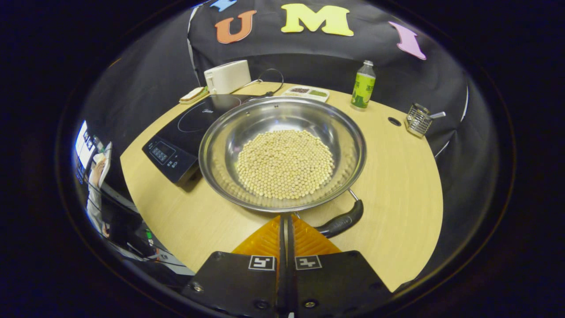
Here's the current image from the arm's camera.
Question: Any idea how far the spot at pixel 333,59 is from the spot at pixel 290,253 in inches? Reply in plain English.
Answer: Somewhere around 30.9 inches.

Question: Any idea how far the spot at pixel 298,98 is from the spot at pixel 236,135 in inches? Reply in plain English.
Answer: Somewhere around 6.2 inches.

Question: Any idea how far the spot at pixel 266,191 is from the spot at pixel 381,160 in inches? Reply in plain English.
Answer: Somewhere around 10.3 inches.

